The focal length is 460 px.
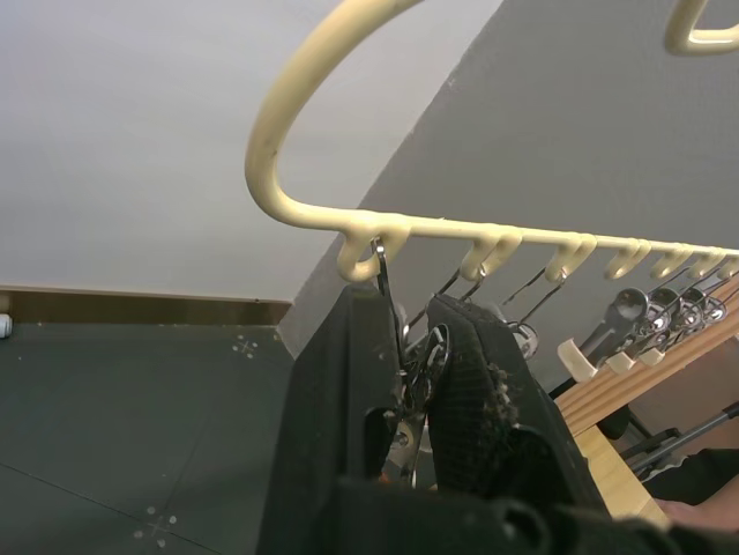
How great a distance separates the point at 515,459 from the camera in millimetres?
65

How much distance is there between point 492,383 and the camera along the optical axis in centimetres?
7.0

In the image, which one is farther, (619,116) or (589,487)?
(619,116)

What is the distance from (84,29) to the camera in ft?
1.79

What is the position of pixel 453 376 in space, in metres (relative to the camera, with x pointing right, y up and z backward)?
(0.014, -0.017, -0.078)

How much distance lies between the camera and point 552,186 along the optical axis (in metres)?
0.67

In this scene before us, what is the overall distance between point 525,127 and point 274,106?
70.1 centimetres

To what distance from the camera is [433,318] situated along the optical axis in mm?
92

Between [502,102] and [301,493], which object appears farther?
[502,102]

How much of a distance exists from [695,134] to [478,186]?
1.005 feet

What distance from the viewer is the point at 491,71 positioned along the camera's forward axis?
73.1 centimetres

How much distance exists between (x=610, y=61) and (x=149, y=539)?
1.00 meters

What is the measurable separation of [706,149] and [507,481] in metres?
0.62

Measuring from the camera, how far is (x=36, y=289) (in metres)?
0.79

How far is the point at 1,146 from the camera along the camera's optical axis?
0.59 metres

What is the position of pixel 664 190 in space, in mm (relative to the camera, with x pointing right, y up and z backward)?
(371, 109, -560)

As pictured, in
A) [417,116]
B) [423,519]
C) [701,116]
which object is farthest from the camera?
[417,116]

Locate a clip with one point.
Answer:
[408,383]
